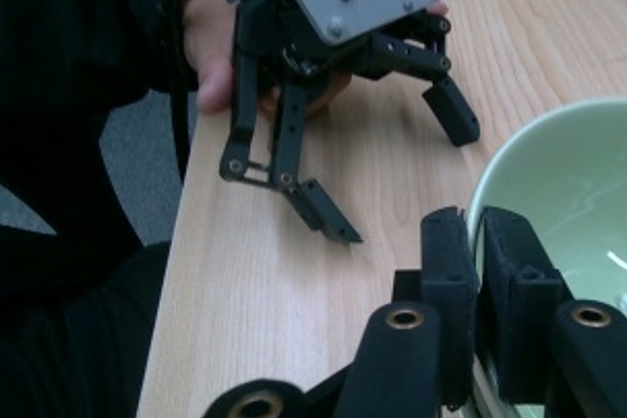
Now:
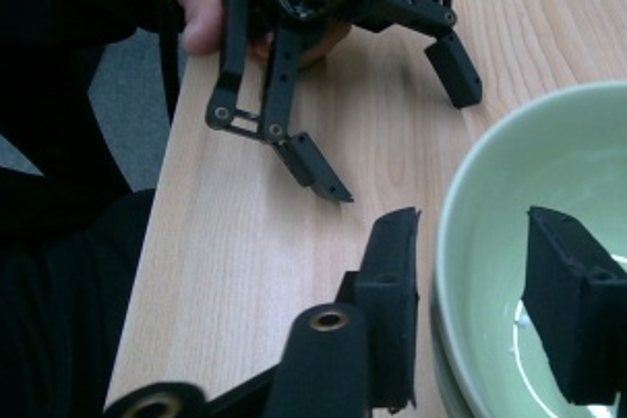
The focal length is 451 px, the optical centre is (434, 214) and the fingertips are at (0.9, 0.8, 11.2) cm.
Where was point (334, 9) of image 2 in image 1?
[336, 63]
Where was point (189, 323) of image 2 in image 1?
[208, 371]
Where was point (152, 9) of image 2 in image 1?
[164, 71]
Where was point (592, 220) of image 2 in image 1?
[592, 236]
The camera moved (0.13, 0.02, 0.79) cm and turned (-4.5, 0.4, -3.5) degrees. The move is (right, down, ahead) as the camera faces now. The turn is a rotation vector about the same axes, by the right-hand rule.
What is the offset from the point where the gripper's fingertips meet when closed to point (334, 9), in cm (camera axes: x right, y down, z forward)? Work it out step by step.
Same point in image 1: (336, 63)
Lens distortion: small
With the camera's turn undone = (336, 63) rotated by (4.5, -0.4, 3.5) degrees = (340, 16)
Parallax in y = 16 - 9 = 7 px, too small to triangulate
Depth by eye ≈ 21.3 cm
Right of the camera = (x - centre x) × depth / focal length = (334 - 434) × 21.3 / 451 = -4.7 cm
Down from the camera = (y - centre y) × depth / focal length = (9 - 214) × 21.3 / 451 = -9.7 cm
Offset = (right, down, depth) - fingertips = (-4.7, -9.7, 21.3) - (0.9, 0.8, 11.2) = (-5.6, -10.5, 10.1) cm
Would the fingertips close on that exact spot? no
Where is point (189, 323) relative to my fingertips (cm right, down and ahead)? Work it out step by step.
Same point in image 1: (208, 371)
Lens distortion: small
With the camera's turn undone = (208, 371) rotated by (4.5, -0.4, 3.5) degrees = (201, 319)
Parallax in x = 201 - 189 = 12 px
Pixels from centre = 201 - 434 = -233 px
Depth = (focal length × move right - pixels from centre × move ahead) / parallax = (451 × 0.13 - (-233) × 0.79) / 12 = (58.63 - (-184.07)) / 12 = 242.7 / 12 = 20.2 cm
Right of the camera ≈ -11.1 cm
Down from the camera ≈ 5.0 cm
Offset = (right, down, depth) - fingertips = (-11.1, 5.0, 20.2) - (0.9, 0.8, 11.2) = (-12.0, 4.2, 9.0) cm
Would the fingertips close on that exact spot? no
